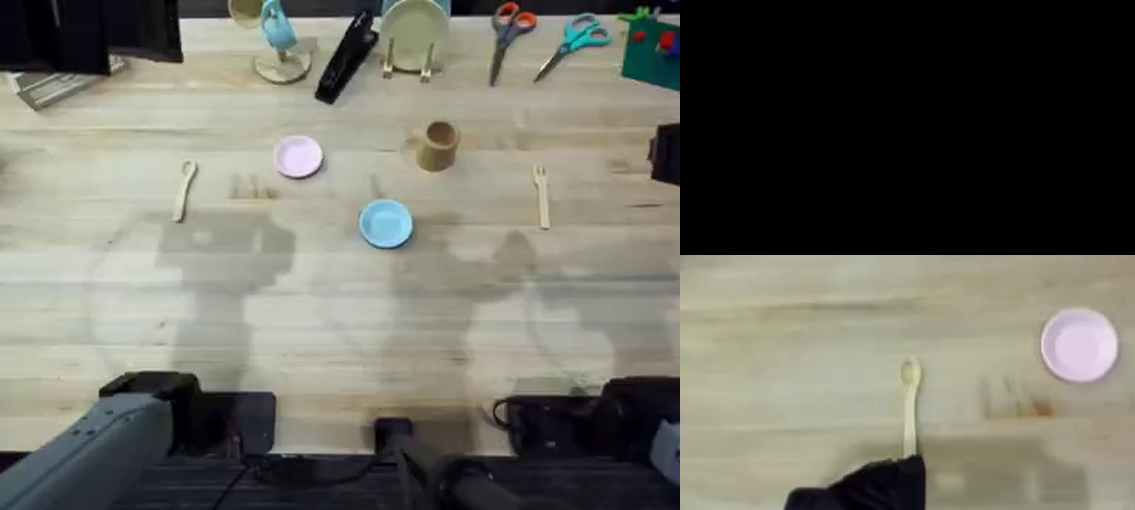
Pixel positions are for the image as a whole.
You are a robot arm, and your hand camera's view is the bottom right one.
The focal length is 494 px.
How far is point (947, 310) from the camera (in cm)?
53.6
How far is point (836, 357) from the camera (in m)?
0.534
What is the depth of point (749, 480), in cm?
52.4
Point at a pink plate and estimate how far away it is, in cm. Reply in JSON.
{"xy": [1079, 345], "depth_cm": 52.1}
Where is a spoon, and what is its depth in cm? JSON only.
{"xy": [910, 407], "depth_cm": 52.5}
